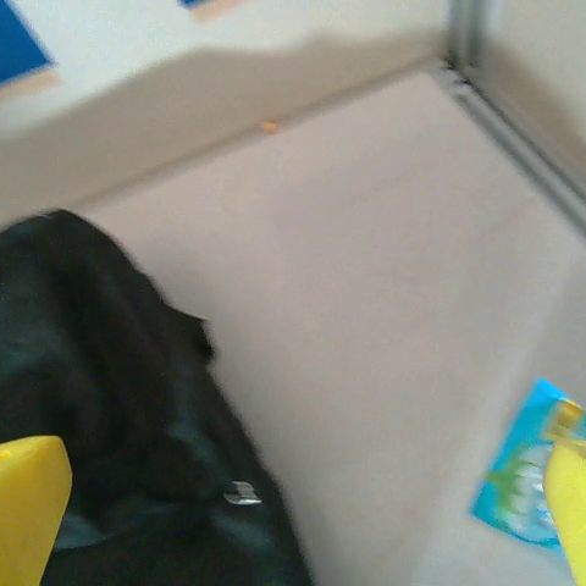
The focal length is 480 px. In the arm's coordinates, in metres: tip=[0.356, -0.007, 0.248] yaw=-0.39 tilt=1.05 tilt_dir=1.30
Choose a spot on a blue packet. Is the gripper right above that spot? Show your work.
Blue packet: pixel (523, 477)
Going straight down, the gripper lands at: (386, 554)
Offset right in the image ≈ 0.084 m
Offset up in the image ≈ 0.038 m
Image right, in the arm's axes = (cos(yaw), sin(yaw)) = (cos(-0.39), sin(-0.39)) = (0.925, -0.380)
Image up, in the arm's axes = (-sin(yaw), cos(yaw)) = (0.380, 0.925)
Move = offset right * image right + offset up * image up = 0.084 * (0.925, -0.380) + 0.038 * (0.380, 0.925) = (0.092, 0.003) m
New position = tip + move = (0.356, -0.007) + (0.092, 0.003) = (0.448, -0.004) m
Length of the move = sqrt(0.092^2 + 0.003^2) = 0.092 m
Lined up (within 0.02 m)? 0.092 >= 0.02, so no
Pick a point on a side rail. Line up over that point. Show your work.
Side rail: pixel (584, 183)
Going straight down, the gripper lands at: (386, 554)
Offset right in the image ≈ 0.188 m
Offset up in the image ≈ 0.269 m
Image right, in the arm's axes = (cos(yaw), sin(yaw)) = (cos(-0.39), sin(-0.39)) = (0.925, -0.380)
Image up, in the arm's axes = (-sin(yaw), cos(yaw)) = (0.380, 0.925)
Move = offset right * image right + offset up * image up = 0.188 * (0.925, -0.380) + 0.269 * (0.380, 0.925) = (0.276, 0.177) m
New position = tip + move = (0.356, -0.007) + (0.276, 0.177) = (0.632, 0.170) m
Length of the move = sqrt(0.276^2 + 0.177^2) = 0.328 m
Lined up before moving (within 0.02 m)? 0.328 >= 0.02, so no
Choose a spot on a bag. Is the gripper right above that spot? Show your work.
Bag: pixel (72, 380)
Going straight down, the gripper lands at: (386, 554)
Offset right in the image ≈ -0.168 m
Offset up in the image ≈ 0.085 m
Image right, in the arm's axes = (cos(yaw), sin(yaw)) = (cos(-0.39), sin(-0.39)) = (0.925, -0.380)
Image up, in the arm's axes = (-sin(yaw), cos(yaw)) = (0.380, 0.925)
Move = offset right * image right + offset up * image up = -0.168 * (0.925, -0.380) + 0.085 * (0.380, 0.925) = (-0.123, 0.142) m
New position = tip + move = (0.356, -0.007) + (-0.123, 0.142) = (0.233, 0.135) m
Length of the move = sqrt((-0.123)^2 + 0.142^2) = 0.188 m
Lined up (within 0.02 m)? 0.188 >= 0.02, so no
